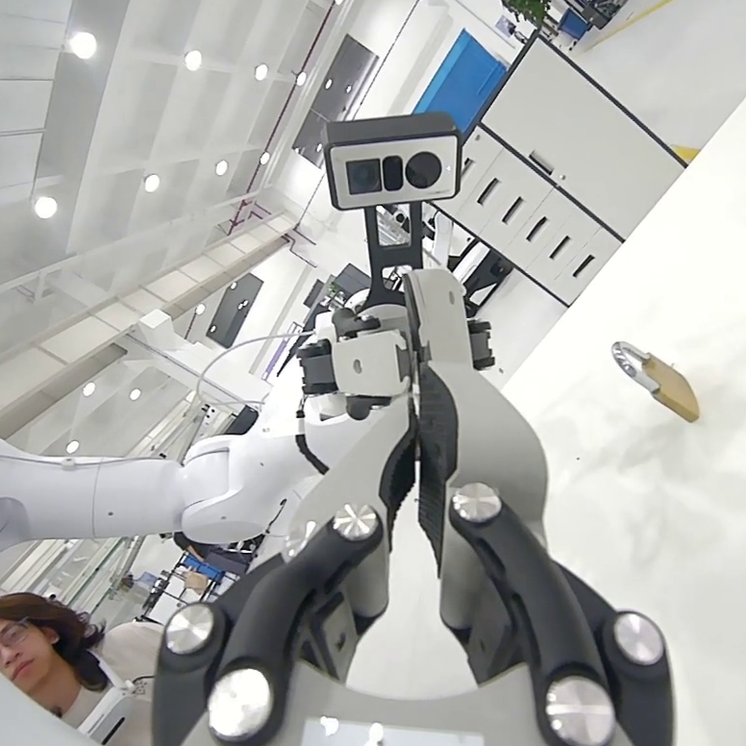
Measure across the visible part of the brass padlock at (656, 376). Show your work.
Actual size ≈ 6.7 cm
Edge pixels: (617, 342), (699, 414)
Apparent size = √((699 - 617)² + (414 - 342)²) = 109 px
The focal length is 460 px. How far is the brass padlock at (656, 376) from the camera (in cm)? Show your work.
Distance from the camera = focal length · actual size / apparent size = 460 · 6.7 / 109 = 28.3 cm
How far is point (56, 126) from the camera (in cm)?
326.6
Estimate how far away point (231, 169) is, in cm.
545.9
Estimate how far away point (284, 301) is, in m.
5.865
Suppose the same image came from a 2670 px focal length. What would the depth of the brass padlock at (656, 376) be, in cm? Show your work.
Distance from the camera = focal length · actual size / apparent size = 2670 · 6.7 / 109 = 164.1 cm
